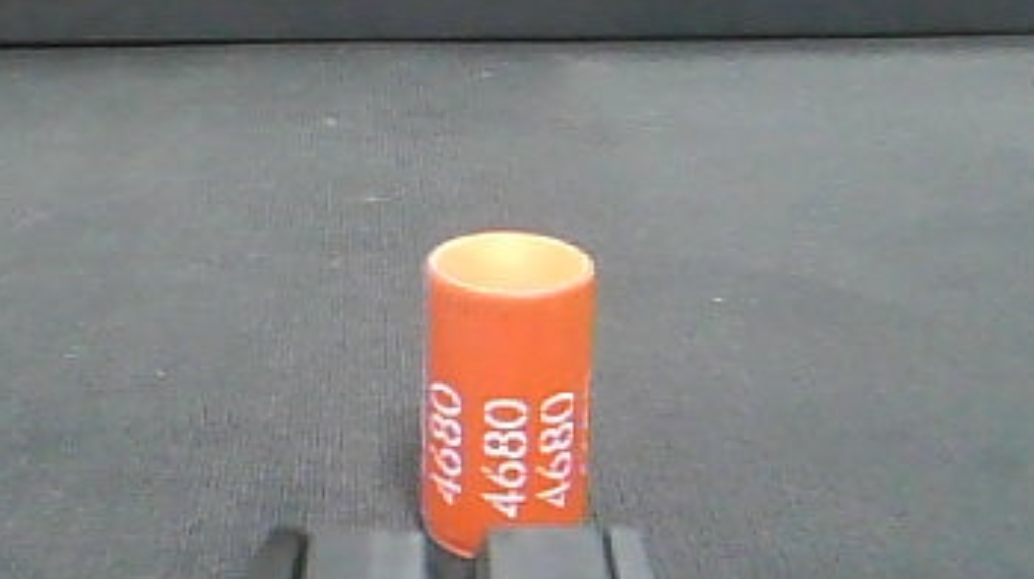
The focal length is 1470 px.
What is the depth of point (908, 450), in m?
0.443
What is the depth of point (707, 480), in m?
0.425
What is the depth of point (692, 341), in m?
0.515
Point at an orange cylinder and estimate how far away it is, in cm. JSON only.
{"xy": [509, 290], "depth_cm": 36.9}
